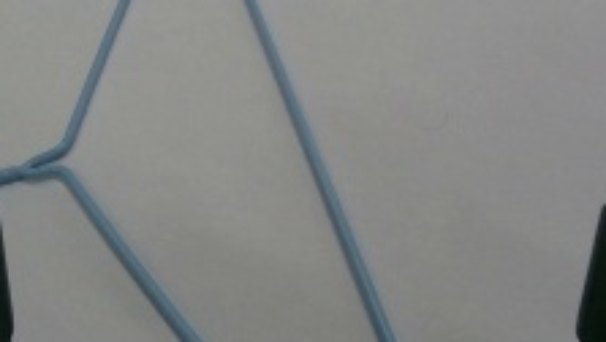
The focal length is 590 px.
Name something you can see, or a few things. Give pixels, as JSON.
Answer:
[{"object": "hanger", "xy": [44, 161]}]

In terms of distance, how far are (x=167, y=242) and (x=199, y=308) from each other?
0.031 m

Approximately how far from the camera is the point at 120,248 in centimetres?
21.9

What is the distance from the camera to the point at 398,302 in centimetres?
20.2

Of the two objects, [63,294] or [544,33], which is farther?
[544,33]

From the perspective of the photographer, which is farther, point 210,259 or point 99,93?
point 99,93

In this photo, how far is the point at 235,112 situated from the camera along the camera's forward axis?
0.837 ft

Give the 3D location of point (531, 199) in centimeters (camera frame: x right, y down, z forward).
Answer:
(8.1, 1.1, 22.2)

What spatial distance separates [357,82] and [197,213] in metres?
0.090

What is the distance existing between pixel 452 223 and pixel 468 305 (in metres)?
0.031

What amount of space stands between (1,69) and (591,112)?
0.869ft

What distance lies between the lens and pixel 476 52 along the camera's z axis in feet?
0.868

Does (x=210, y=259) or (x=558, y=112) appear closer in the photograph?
(x=210, y=259)

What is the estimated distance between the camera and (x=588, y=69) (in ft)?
0.836

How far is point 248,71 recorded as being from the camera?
0.268 metres

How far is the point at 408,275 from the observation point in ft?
0.682

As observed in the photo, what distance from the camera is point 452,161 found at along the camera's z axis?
23.3 cm

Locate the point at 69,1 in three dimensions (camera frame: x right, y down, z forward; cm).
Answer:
(-12.5, -9.1, 30.8)
